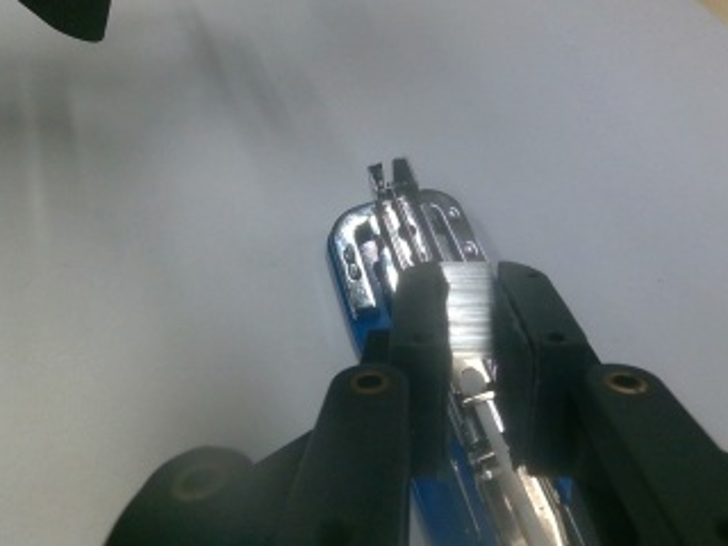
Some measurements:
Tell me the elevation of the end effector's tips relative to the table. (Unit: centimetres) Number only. 7
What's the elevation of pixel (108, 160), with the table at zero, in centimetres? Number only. 0
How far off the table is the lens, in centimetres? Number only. 17
